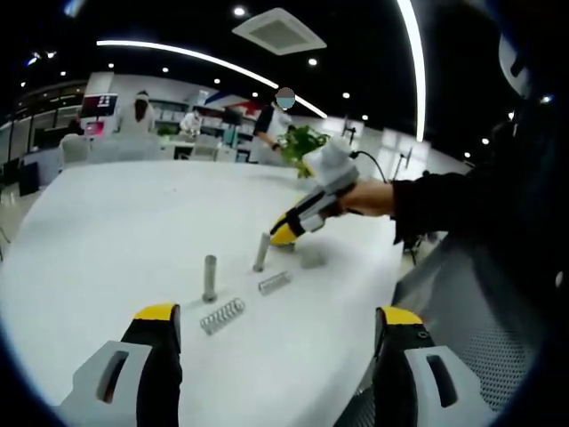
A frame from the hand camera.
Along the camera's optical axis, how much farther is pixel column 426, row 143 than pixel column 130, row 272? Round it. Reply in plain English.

by 295 cm

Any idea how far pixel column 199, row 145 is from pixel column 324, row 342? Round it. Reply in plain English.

They're about 324 cm apart.

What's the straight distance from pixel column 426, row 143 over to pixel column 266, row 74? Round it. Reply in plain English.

Around 412 cm.

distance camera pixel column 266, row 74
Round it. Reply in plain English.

356 cm, roughly.

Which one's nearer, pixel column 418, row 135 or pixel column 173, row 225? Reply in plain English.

Looks like pixel column 173, row 225.

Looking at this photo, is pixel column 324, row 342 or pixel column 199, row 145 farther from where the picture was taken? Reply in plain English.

Probably pixel column 199, row 145.

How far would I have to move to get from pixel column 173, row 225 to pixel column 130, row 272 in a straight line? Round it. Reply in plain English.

I'd say 15 cm.

